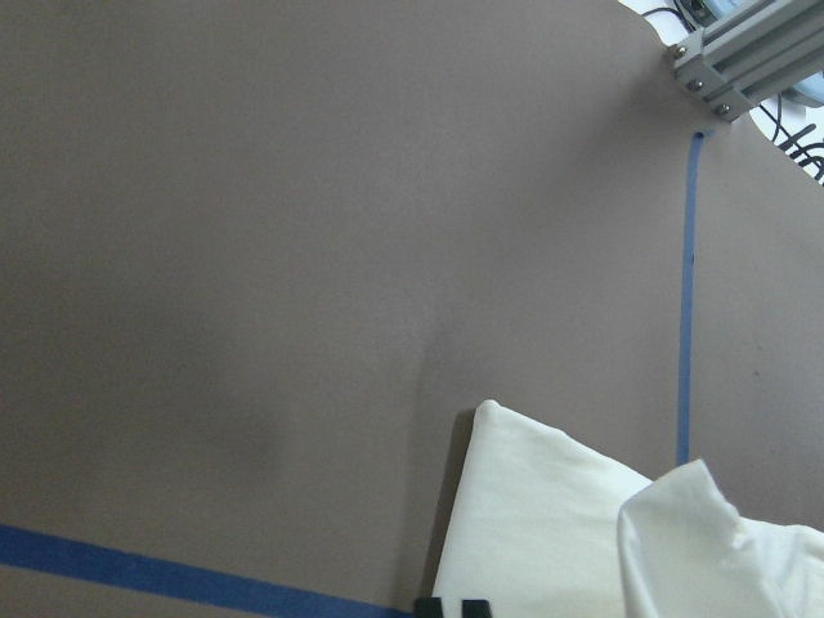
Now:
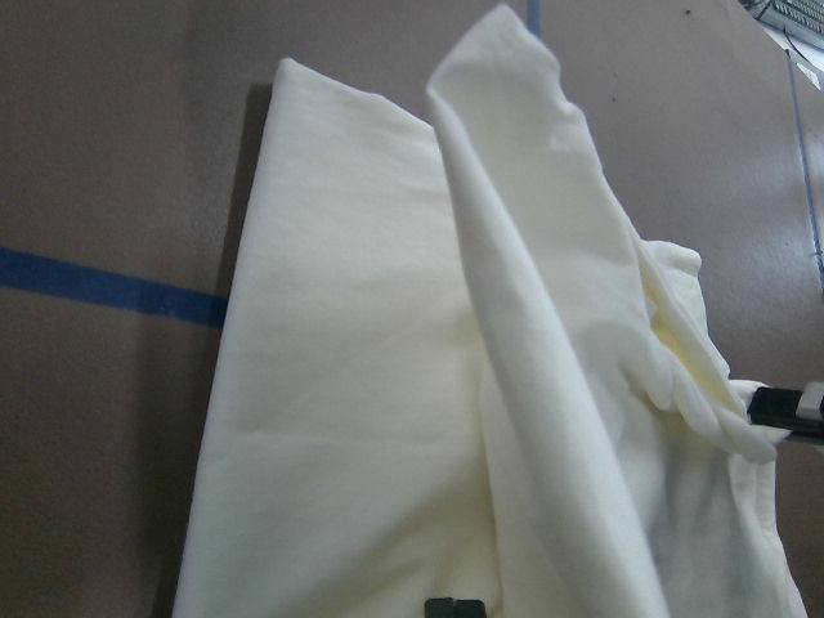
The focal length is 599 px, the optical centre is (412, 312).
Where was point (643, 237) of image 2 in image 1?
[779, 518]
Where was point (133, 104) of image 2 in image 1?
[368, 453]
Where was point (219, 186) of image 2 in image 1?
[421, 517]
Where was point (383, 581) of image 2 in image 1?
out of view
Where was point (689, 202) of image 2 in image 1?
out of view
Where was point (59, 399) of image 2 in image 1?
out of view
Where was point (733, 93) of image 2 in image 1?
out of view
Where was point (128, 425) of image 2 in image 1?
out of view
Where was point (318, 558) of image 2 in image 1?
out of view
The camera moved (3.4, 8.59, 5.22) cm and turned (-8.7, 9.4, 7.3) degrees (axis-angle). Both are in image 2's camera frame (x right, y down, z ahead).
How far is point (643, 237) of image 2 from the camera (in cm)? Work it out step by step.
Match in image 1: (779, 518)
Lens distortion: small
Without the rotation = (779, 518) rotated by (8.7, -9.4, -7.3) degrees = (661, 372)
Disparity in y = 372 − 237 = 135 px
Pixels from centre = 372 − 312 = 60 px
Depth = (focal length × move down − pixels from centre × move ahead) / disparity = (599 × 8.59 − 60 × 5.22) / 135 = (5145.41 − 313.2) / 135 = 4832.21 / 135 = 35.8 cm
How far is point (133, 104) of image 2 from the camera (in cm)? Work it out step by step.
Match in image 1: (368, 453)
Lens distortion: small
Without the rotation = (368, 453) rotated by (8.7, -9.4, -7.3) degrees = (282, 373)
Disparity in y = 373 − 104 = 269 px
Pixels from centre = 373 − 312 = 61 px
Depth = (focal length × move down − pixels from centre × move ahead) / disparity = (599 × 8.59 − 61 × 5.22) / 269 = (5145.41 − 318.42) / 269 = 4826.99 / 269 = 17.9 cm
